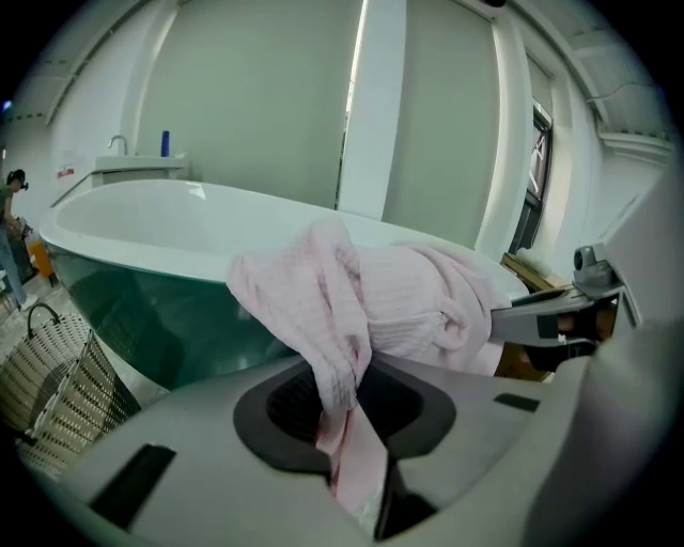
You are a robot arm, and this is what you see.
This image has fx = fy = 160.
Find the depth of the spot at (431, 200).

About 84.8 cm

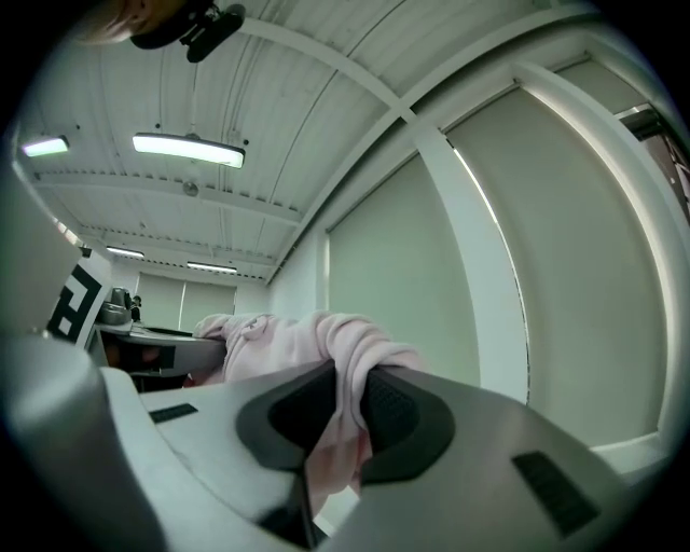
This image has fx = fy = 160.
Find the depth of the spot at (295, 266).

About 286.5 cm

